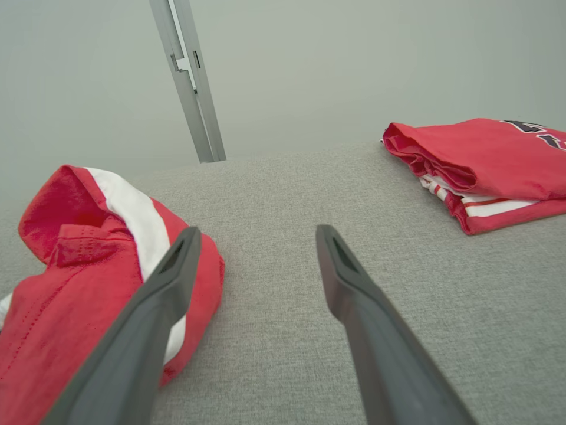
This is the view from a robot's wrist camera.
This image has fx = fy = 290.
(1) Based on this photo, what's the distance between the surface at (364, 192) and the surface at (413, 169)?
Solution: 5.8 centimetres
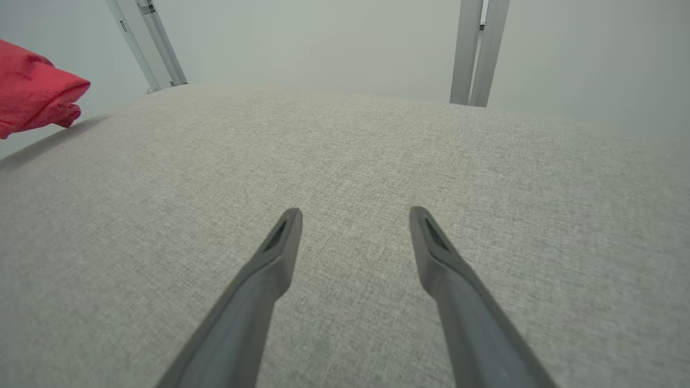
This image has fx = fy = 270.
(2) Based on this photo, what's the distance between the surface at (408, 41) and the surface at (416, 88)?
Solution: 9.9 centimetres
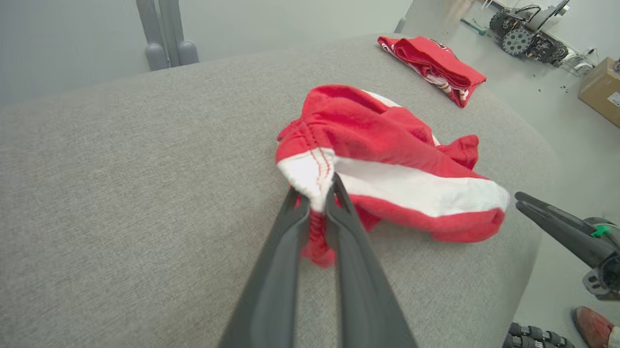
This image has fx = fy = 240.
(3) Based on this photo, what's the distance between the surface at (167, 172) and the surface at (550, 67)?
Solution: 312.2 centimetres
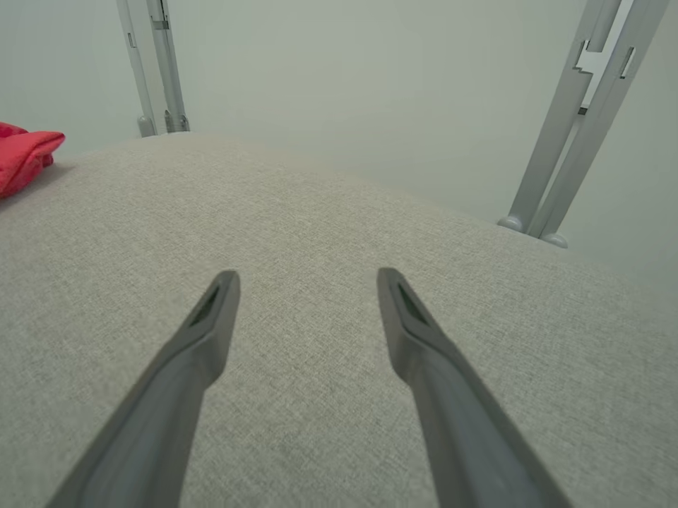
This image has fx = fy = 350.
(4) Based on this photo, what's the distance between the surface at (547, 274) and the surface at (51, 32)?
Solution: 113.0 centimetres
